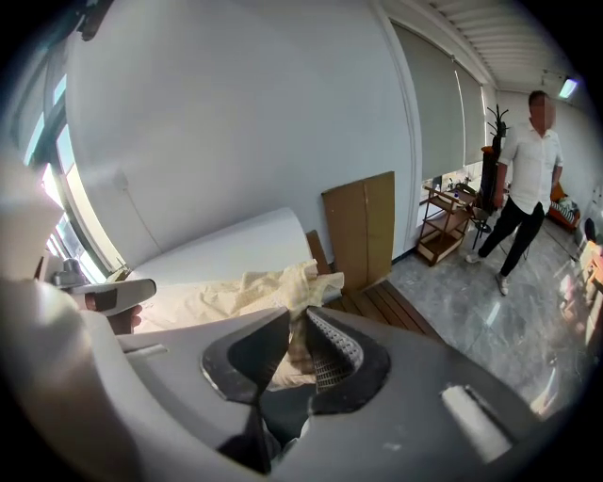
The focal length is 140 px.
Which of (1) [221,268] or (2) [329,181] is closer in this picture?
(1) [221,268]

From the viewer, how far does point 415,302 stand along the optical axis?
101.3 centimetres

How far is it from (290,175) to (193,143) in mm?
511

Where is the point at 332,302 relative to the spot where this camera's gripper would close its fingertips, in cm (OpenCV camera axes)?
(27.4, 49.4, 102.6)

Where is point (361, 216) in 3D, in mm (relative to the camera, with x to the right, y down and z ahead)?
(411, -146, 914)

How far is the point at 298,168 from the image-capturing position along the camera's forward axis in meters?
0.700

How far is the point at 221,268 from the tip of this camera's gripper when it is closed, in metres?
0.339

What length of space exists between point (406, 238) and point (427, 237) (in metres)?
0.356

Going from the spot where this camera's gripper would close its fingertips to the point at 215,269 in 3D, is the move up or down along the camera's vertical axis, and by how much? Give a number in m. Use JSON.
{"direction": "down", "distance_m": 0.038}

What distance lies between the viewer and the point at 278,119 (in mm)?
558

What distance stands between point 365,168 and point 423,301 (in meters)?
1.257

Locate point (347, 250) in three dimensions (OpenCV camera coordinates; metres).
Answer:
(0.339, 0.091, 1.005)

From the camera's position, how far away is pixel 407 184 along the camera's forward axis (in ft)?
3.107

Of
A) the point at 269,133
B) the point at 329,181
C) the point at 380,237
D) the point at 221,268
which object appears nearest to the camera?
the point at 221,268

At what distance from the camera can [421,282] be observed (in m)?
1.117

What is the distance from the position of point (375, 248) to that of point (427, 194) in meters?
0.763

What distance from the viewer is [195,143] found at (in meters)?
0.504

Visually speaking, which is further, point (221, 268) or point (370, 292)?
point (370, 292)

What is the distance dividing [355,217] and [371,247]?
0.333 meters

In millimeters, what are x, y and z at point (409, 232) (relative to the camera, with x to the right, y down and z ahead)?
(1059, -62, 1188)

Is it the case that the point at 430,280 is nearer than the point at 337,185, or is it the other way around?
the point at 337,185

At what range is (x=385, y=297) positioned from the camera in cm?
103.6

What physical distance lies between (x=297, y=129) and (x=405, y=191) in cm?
95.4

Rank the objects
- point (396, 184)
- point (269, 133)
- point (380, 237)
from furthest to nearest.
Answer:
point (380, 237) > point (396, 184) > point (269, 133)

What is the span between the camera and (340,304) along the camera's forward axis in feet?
3.619

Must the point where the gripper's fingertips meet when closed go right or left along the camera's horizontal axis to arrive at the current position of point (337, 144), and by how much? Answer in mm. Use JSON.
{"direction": "right", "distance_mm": 212}

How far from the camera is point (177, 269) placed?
0.437m
